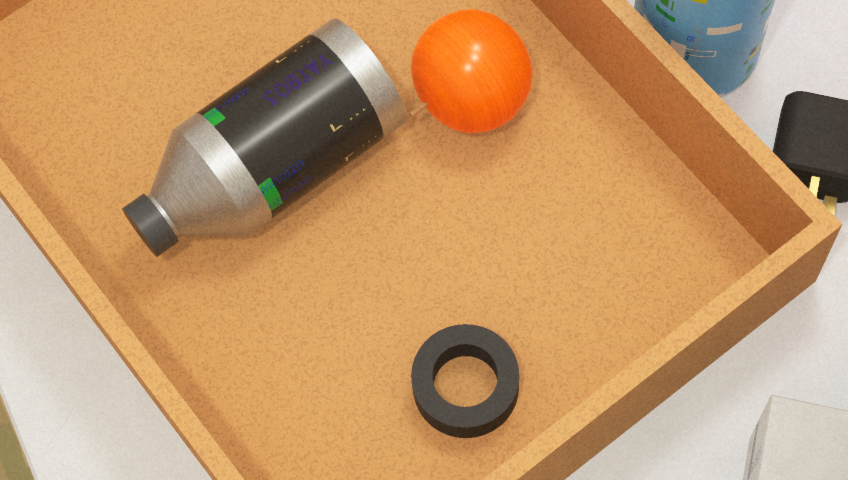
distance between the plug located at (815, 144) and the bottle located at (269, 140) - 27.3cm
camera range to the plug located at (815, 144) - 86.7cm
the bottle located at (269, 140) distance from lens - 84.4cm
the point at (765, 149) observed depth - 82.1cm
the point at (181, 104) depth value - 92.4cm
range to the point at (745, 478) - 82.2cm
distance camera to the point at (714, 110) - 83.0cm
